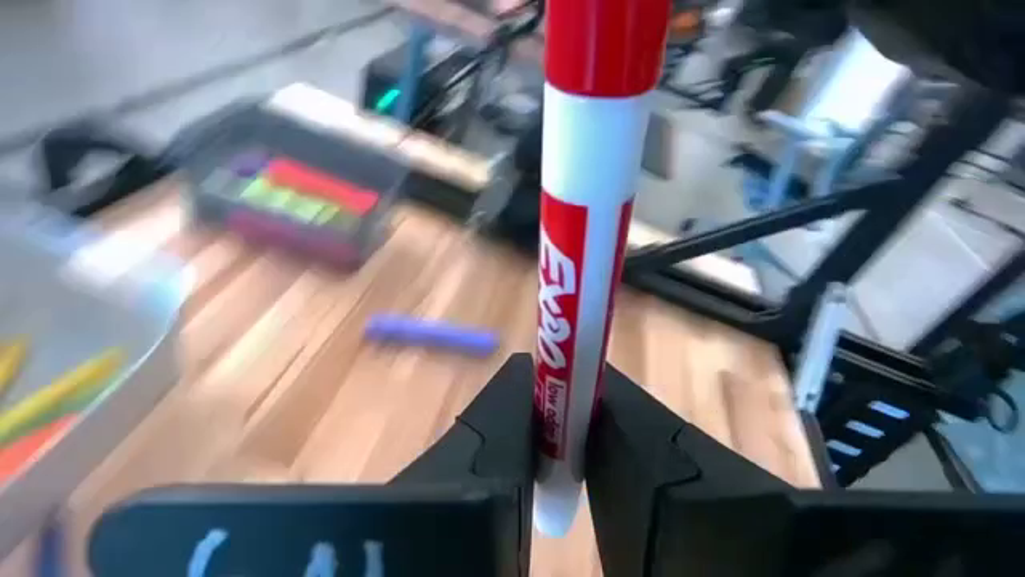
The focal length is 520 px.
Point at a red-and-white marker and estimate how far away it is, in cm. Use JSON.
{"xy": [606, 32], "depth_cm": 4.8}
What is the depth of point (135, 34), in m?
2.499
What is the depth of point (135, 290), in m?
0.350
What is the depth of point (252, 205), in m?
0.507
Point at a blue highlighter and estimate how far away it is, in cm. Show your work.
Pixel: (401, 329)
Edge pixels: (368, 324), (497, 344)
Size in the image = √((497 - 368)² + (344 - 324)²) = 131 px
Real size ≈ 12.2 cm
Distance from the camera = focal length × real size / size in the image = 520 × 12.2 / 131 = 48.4 cm
